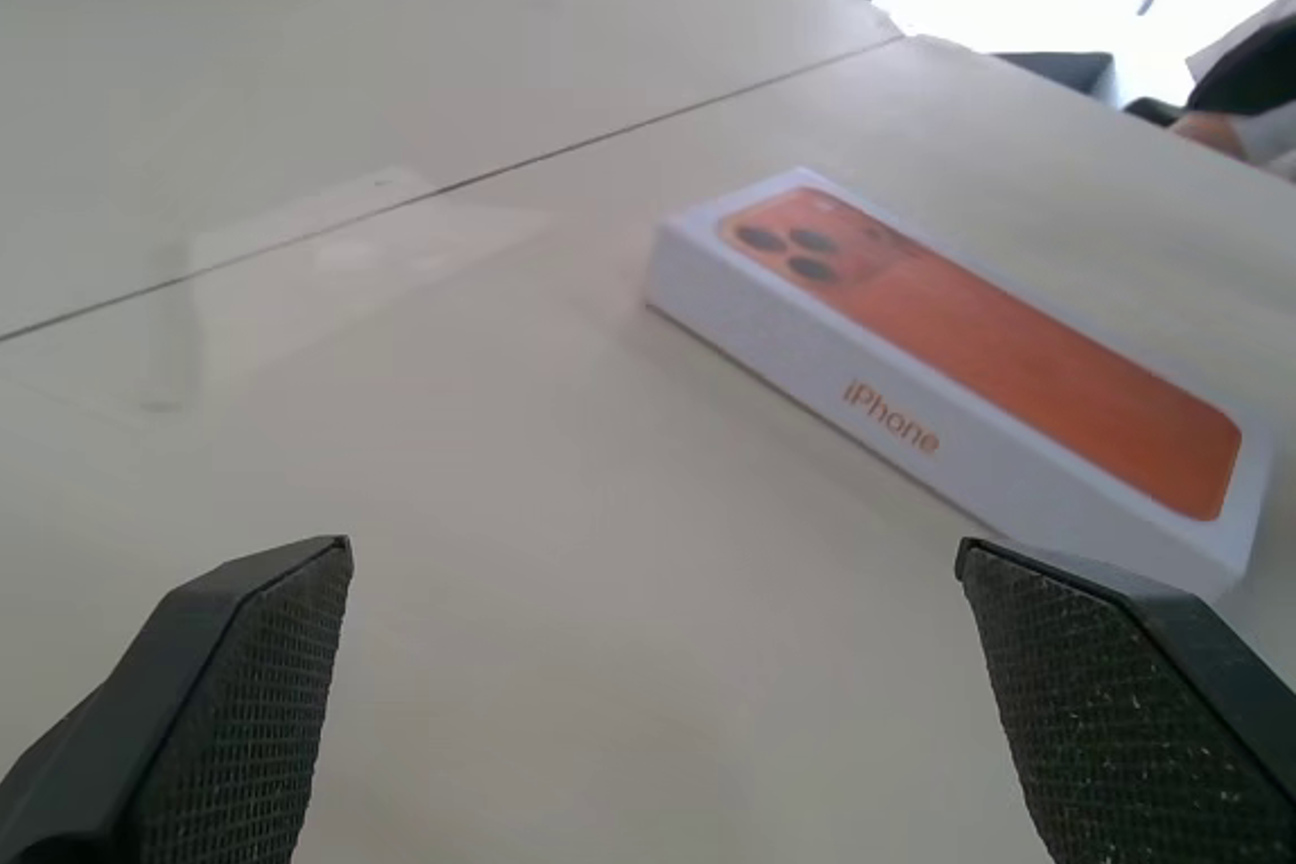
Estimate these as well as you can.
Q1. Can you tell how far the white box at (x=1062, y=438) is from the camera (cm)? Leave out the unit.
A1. 23.9

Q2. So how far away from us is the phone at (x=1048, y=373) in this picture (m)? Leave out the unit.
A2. 0.262

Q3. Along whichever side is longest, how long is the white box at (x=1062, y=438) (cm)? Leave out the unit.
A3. 18.1

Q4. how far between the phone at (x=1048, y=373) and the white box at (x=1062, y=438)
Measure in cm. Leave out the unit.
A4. 3.2

